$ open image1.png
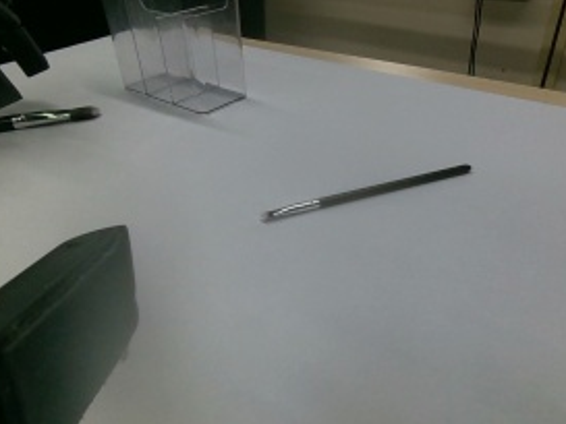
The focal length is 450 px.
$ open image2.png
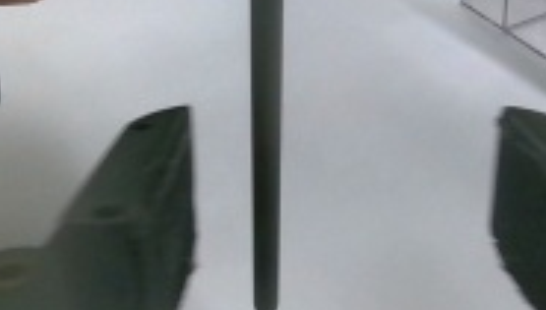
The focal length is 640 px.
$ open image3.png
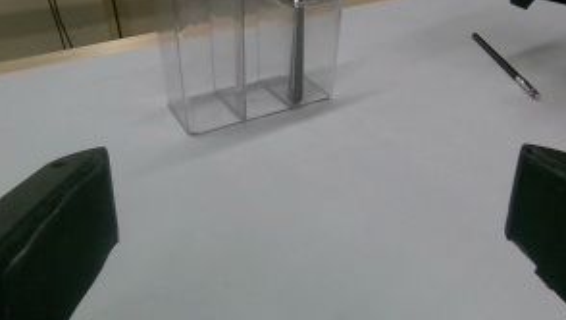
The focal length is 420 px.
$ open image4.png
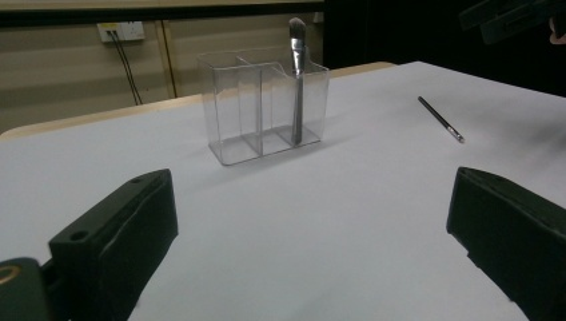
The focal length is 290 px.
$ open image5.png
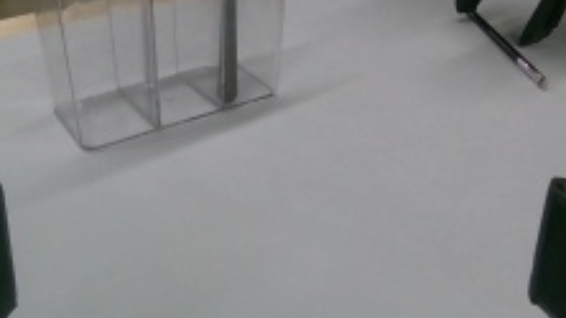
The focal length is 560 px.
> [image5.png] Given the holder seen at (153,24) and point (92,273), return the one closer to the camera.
Point (92,273)
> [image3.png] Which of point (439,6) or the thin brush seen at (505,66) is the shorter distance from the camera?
The thin brush seen at (505,66)
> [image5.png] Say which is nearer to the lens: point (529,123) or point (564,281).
Point (564,281)
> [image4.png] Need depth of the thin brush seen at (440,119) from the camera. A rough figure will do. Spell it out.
Forty-one centimetres
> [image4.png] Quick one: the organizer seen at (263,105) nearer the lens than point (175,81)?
Yes
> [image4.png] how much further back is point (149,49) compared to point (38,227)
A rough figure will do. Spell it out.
One hundred ten centimetres
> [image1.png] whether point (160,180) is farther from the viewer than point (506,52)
No
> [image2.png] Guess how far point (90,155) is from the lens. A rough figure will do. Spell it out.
Twenty-nine centimetres
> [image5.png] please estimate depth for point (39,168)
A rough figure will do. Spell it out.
Twenty-seven centimetres
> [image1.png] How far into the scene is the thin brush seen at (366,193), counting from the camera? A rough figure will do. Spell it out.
Twenty-nine centimetres
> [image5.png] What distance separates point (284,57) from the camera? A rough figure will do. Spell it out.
Thirty-nine centimetres
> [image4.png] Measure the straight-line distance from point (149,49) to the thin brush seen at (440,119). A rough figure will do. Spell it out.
One hundred thirty-two centimetres
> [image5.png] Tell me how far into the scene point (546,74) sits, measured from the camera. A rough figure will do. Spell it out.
Thirty-nine centimetres
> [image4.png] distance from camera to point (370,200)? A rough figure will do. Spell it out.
Twenty-six centimetres
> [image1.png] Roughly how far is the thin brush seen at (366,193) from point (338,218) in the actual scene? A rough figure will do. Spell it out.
Three centimetres
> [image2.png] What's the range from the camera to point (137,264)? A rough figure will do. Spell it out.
Seven centimetres
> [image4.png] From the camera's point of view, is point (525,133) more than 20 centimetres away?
Yes
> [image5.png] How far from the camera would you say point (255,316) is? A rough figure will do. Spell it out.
Twenty centimetres
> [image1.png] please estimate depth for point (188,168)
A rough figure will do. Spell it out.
Thirty-three centimetres
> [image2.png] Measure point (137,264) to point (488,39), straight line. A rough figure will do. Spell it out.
Twenty-eight centimetres
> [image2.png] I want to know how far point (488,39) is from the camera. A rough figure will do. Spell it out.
Thirty-two centimetres
